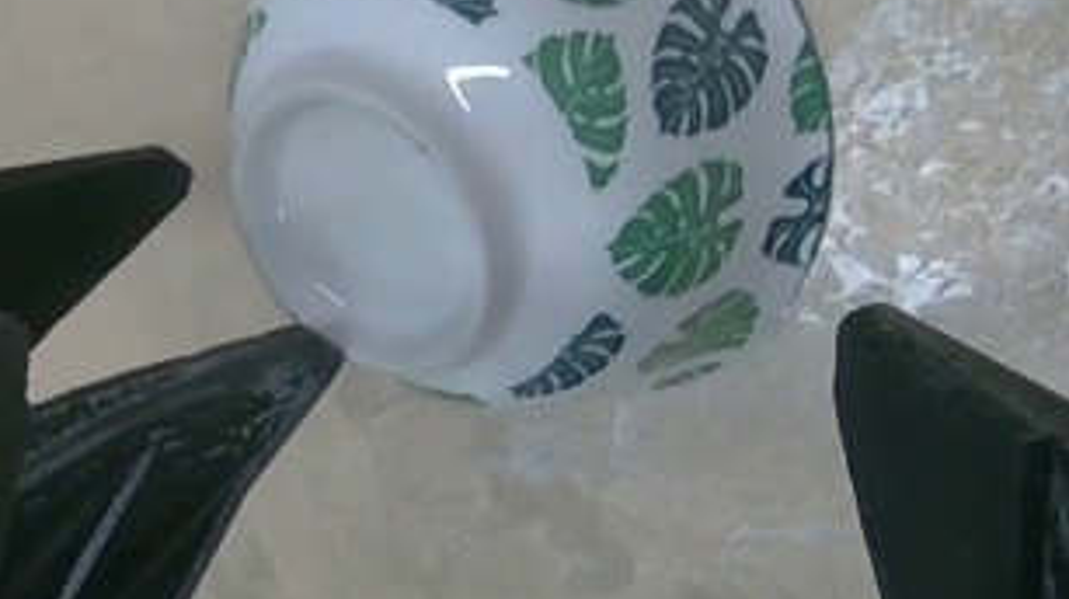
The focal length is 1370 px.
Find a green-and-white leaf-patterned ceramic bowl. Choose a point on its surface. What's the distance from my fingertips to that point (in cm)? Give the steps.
Where the fingertips would meet: pixel (426, 331), depth ≈ 15.0 cm
Green-and-white leaf-patterned ceramic bowl: pixel (534, 113), depth ≈ 20.7 cm
Ahead = object depth − fingertip depth = 20.7 − 15.0 = 5.7 cm
Right of the fingertips ≈ 1.6 cm
Down from the fingertips ≈ -2.7 cm
Straight-line distance = √(ahead² + right² + down²) = √(5.7² + 1.6² + (-2.7)²) = 6.5 cm
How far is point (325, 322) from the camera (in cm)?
24.6
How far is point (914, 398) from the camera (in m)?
0.125
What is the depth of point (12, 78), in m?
0.362
